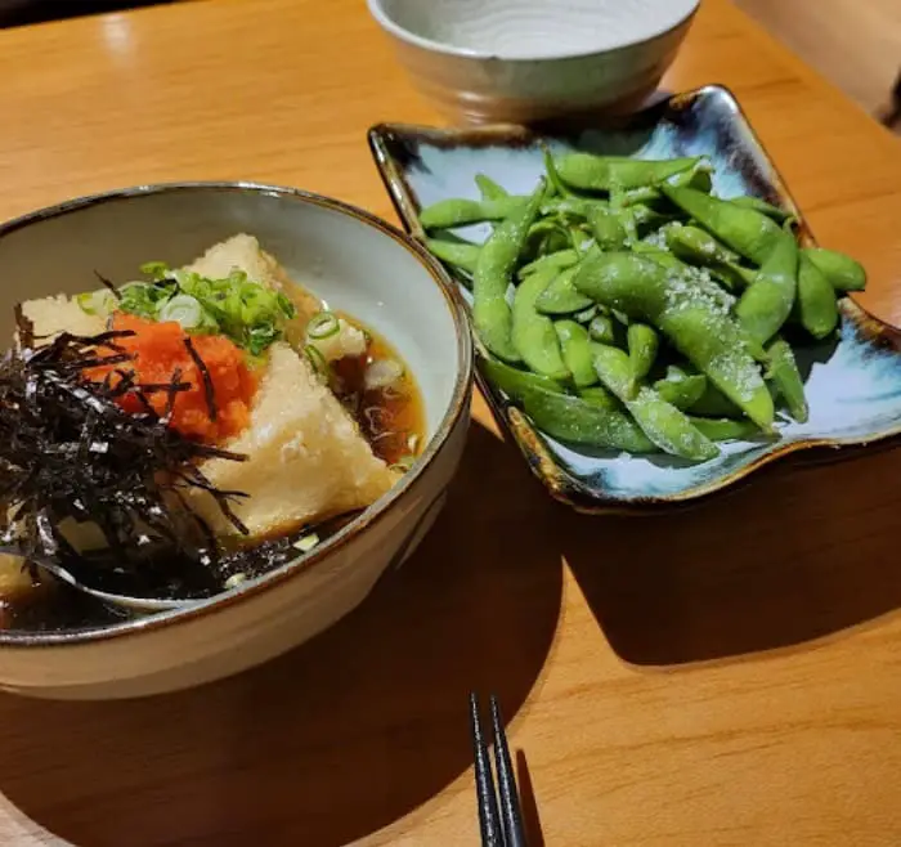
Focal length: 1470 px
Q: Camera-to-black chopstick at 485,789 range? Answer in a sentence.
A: The depth is 351mm.
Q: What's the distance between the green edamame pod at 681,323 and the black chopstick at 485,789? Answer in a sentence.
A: That's roughly 155mm.
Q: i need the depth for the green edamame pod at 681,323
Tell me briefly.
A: Around 433mm.
